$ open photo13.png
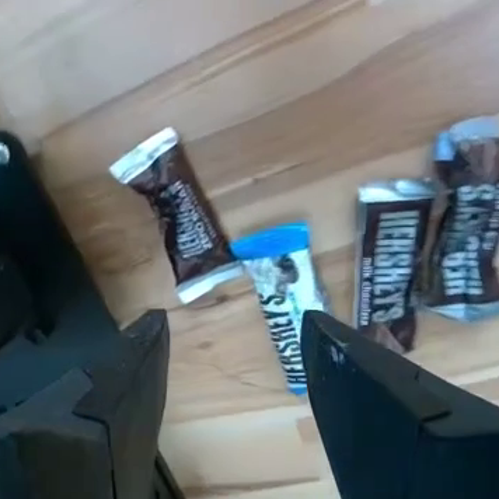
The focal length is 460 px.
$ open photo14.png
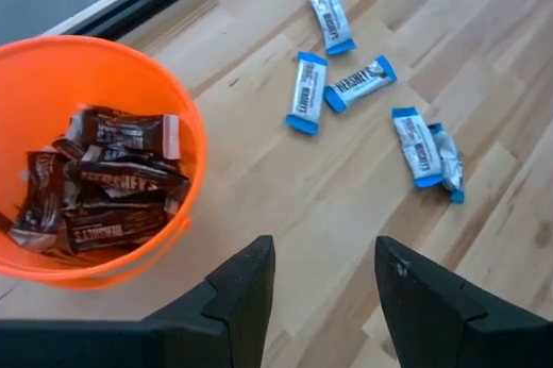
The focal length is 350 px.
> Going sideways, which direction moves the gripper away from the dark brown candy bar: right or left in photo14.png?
Right
